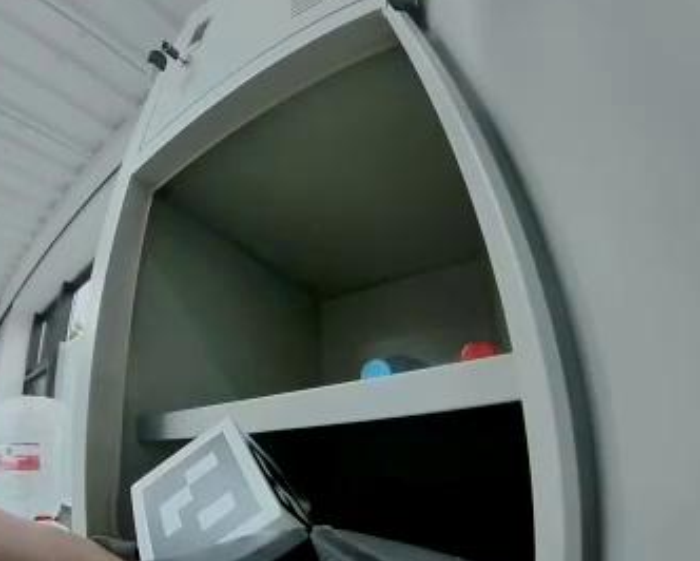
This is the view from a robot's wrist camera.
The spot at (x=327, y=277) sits 53.1 cm from the camera.
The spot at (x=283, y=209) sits 37.2 cm from the camera.
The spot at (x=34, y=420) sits 73.9 cm from the camera.
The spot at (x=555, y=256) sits 9.2 cm from the camera.
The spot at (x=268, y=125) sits 26.9 cm from the camera.
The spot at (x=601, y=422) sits 6.7 cm from the camera.
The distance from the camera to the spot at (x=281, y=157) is 30.3 cm.
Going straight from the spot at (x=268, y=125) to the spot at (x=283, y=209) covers 11.6 cm.
